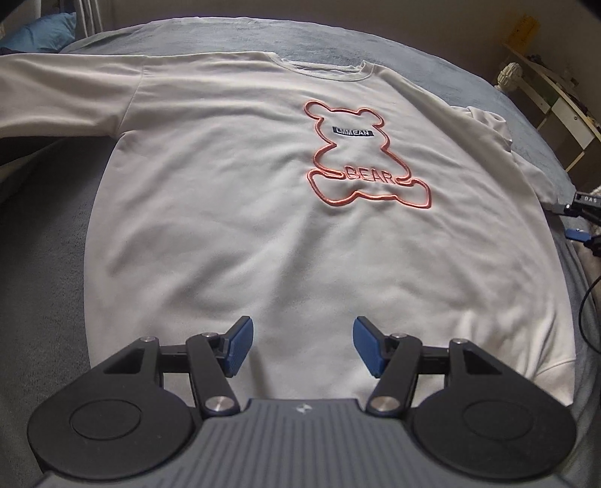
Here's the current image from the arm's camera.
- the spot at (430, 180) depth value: 29.1 cm
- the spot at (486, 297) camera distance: 22.5 cm
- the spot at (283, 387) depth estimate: 16.7 cm
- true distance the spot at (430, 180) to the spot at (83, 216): 36.5 cm
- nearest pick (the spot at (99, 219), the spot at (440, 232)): The spot at (99, 219)
